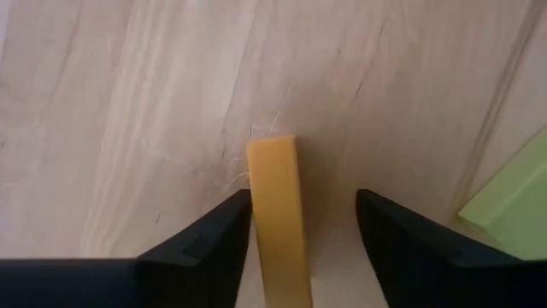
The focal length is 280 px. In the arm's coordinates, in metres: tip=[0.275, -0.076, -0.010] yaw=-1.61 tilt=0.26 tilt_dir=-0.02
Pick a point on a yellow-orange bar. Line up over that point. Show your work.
Yellow-orange bar: pixel (278, 223)
Where the gripper would land: (301, 204)
Gap right in the image ≈ -0.009 m
Gap up in the image ≈ 0.002 m
Image right, in the arm's axes = (cos(yaw), sin(yaw)) = (cos(-1.61), sin(-1.61)) = (-0.039, -0.999)
Image up, in the arm's axes = (-sin(yaw), cos(yaw)) = (0.999, -0.039)
Move = gap right × image right + gap up × image up = -0.009 × (-0.039, -0.999) + 0.002 × (0.999, -0.039) = (0.002, 0.009) m
Target = tip + move = (0.275, -0.076) + (0.002, 0.009) = (0.277, -0.067) m
Distance to move = √(0.002² + 0.009²) = 0.009 m
Lined up to begin with (within 0.02 m)? 0.009 < 0.02, so yes
